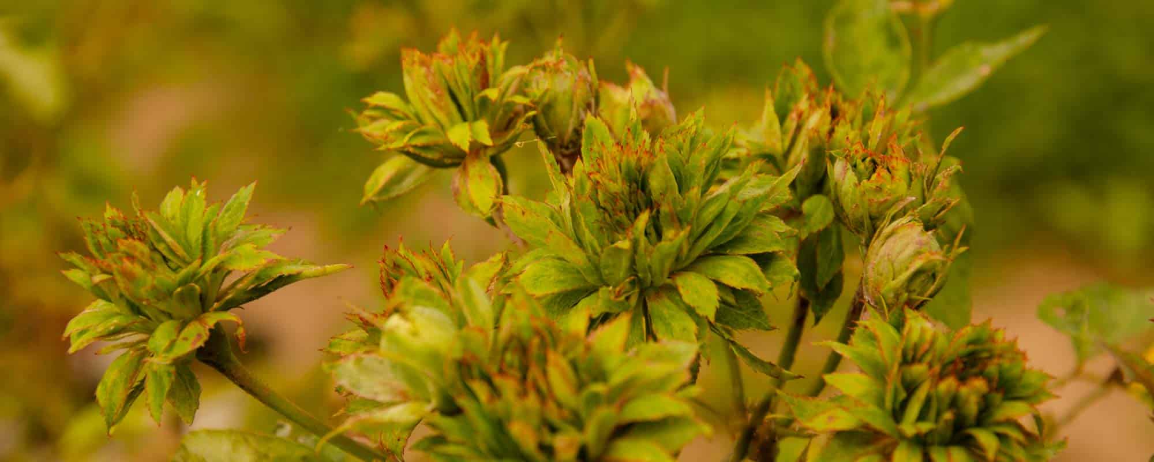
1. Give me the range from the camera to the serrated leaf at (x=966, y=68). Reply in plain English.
34.5 centimeters or so.
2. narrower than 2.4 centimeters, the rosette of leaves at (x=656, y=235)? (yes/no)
No
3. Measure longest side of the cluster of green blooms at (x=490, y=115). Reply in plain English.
About 6.2 centimeters, I think.
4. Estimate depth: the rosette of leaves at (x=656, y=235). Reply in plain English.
Estimated at 24.4 centimeters.
